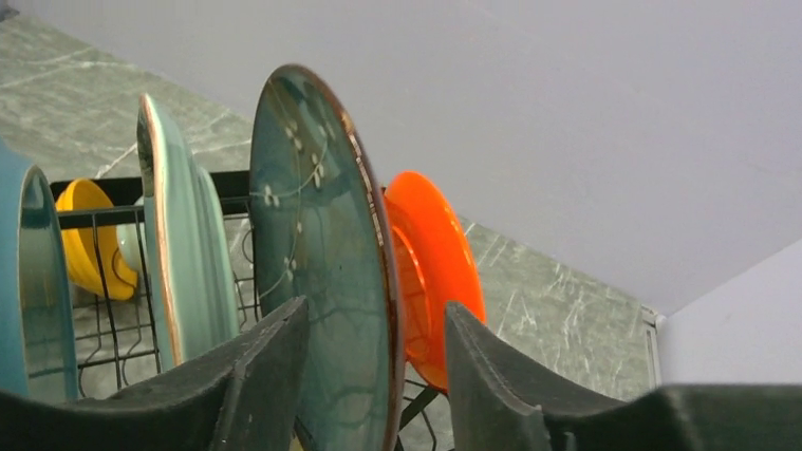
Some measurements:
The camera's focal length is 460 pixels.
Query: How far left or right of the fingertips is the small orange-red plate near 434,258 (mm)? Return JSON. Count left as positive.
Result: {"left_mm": -29}
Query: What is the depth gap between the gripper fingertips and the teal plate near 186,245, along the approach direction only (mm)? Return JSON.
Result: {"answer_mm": 9}
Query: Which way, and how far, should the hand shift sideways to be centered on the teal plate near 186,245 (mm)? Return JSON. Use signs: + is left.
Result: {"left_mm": 57}
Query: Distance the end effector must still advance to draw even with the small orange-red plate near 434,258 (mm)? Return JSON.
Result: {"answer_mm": 76}
